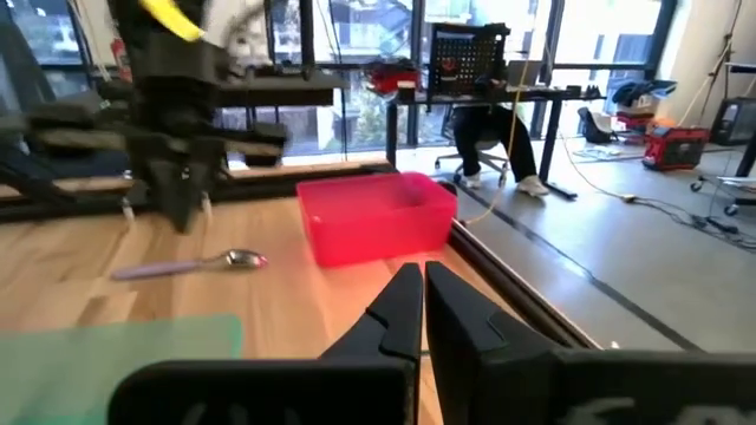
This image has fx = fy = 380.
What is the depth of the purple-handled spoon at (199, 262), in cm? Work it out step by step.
Actual span ~ 16.4 cm
Edges: (116, 270), (263, 257)
Apparent span = sqrt((263 - 116)**2 + (270 - 257)**2) = 148 px
Distance = focal length * actual span / apparent span = 380 * 16.4 / 148 = 42.1 cm
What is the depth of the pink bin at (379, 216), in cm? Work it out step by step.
Actual span ~ 18.1 cm
Edges: (305, 226), (456, 206)
Apparent span = sqrt((456 - 305)**2 + (226 - 206)**2) = 152 px
Distance = focal length * actual span / apparent span = 380 * 18.1 / 152 = 45.3 cm
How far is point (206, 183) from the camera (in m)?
0.309
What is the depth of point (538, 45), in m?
3.736
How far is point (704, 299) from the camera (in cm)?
181.1
